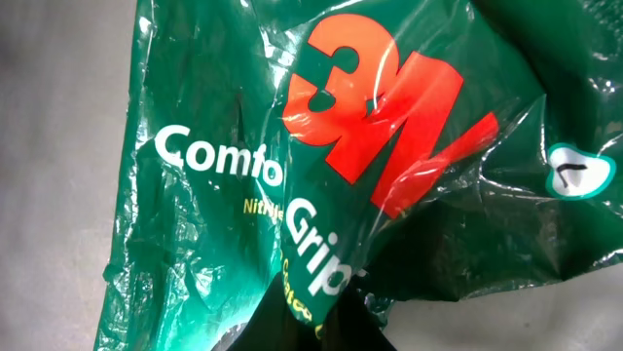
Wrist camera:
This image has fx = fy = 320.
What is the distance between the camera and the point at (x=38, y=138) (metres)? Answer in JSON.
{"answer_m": 0.125}
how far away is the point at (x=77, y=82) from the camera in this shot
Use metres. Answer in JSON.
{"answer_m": 0.118}
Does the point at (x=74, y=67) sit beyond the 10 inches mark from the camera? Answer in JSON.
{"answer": false}
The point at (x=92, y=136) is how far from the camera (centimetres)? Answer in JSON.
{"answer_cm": 12.2}
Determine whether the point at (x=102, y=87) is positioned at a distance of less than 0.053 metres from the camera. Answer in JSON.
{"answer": false}
